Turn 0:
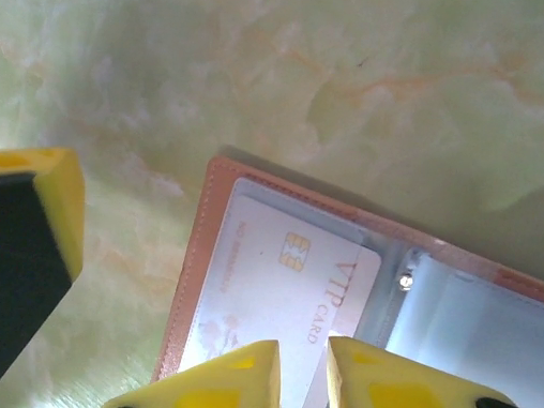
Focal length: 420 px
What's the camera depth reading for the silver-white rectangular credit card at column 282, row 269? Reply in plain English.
Around 14.9 centimeters.
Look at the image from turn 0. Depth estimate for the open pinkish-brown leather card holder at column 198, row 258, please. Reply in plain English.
The open pinkish-brown leather card holder at column 198, row 258 sits about 16.9 centimeters away.
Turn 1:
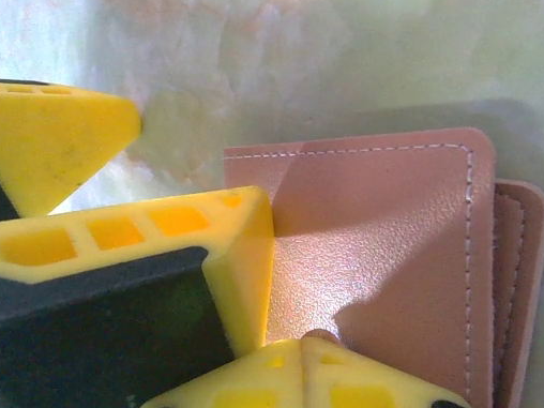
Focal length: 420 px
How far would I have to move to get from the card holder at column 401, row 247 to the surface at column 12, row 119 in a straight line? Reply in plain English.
14.0 centimeters
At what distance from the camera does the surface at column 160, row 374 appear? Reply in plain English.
The depth is 6.9 centimeters.
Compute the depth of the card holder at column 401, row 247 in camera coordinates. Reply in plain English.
Depth: 8.5 centimeters.
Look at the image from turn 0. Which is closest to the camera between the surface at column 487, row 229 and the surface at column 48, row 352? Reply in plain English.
I'd say the surface at column 487, row 229.
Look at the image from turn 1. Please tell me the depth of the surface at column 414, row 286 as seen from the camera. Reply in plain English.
Roughly 8.3 centimeters from the viewpoint.
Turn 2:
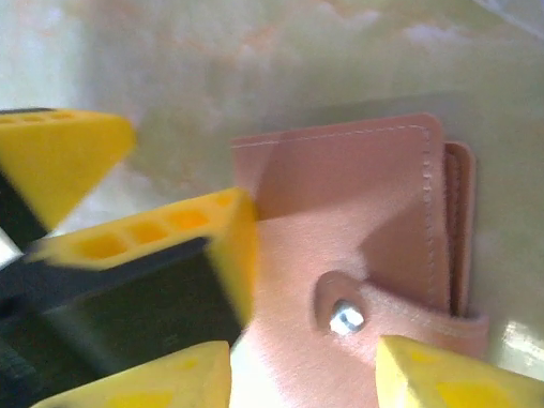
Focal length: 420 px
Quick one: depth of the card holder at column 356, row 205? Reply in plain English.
I'd estimate 11.5 centimeters.
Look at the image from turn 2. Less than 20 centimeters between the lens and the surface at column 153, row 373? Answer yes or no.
Yes
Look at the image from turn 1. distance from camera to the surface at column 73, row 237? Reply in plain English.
The camera is 7.0 centimeters from the surface at column 73, row 237.
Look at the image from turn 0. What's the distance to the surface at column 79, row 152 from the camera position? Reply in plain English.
The depth is 19.9 centimeters.
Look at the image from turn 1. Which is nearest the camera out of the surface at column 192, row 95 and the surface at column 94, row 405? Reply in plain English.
The surface at column 94, row 405 is nearer.
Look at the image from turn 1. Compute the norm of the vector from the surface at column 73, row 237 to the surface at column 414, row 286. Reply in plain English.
Estimated: 6.4 centimeters.
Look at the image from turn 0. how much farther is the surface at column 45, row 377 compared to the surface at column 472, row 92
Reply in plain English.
About 10.3 centimeters further away.
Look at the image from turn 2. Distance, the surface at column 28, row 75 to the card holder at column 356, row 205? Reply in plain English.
About 27.4 centimeters apart.
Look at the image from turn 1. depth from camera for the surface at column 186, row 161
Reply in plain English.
Maybe 15.1 centimeters.
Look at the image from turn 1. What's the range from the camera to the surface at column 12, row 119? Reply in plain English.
About 15.0 centimeters from the camera.
